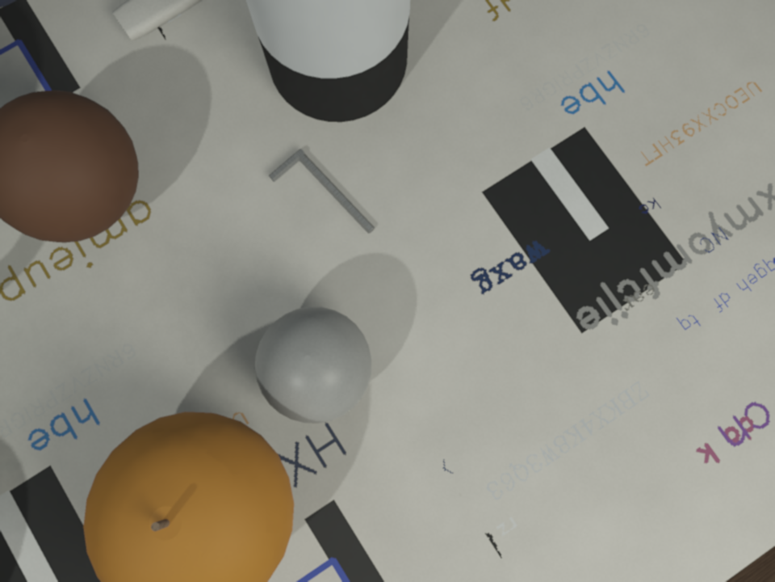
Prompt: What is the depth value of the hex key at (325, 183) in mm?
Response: Maybe 313 mm.

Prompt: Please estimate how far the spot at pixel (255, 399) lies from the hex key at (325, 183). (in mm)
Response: About 92 mm apart.

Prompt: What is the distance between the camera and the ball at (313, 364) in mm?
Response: 259 mm, roughly.

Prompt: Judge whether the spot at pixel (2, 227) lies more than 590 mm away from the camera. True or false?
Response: false

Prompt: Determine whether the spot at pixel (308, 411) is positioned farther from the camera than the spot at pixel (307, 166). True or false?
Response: false

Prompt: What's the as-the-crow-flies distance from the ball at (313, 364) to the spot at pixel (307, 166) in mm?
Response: Around 95 mm, point to point.

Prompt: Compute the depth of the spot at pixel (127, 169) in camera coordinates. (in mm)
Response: Around 283 mm.

